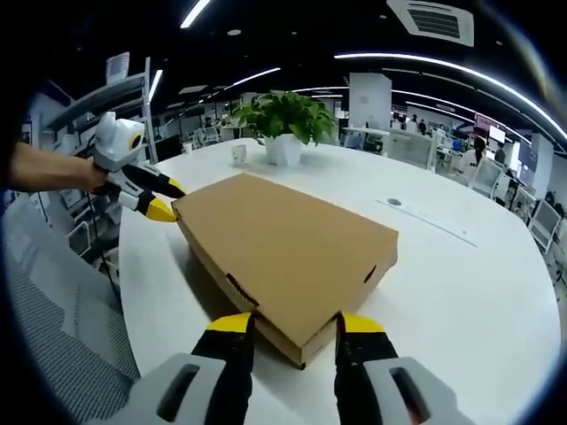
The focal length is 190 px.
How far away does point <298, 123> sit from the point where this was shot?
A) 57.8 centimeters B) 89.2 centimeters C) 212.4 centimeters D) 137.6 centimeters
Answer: A
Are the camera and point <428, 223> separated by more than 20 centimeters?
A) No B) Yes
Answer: B
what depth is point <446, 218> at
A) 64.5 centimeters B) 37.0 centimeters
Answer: B
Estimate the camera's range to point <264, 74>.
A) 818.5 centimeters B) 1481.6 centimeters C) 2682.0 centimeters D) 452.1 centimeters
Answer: D
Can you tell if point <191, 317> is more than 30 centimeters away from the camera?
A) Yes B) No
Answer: B
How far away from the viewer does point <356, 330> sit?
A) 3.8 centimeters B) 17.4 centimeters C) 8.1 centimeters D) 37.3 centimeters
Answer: C
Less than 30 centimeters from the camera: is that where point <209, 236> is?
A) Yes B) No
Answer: A
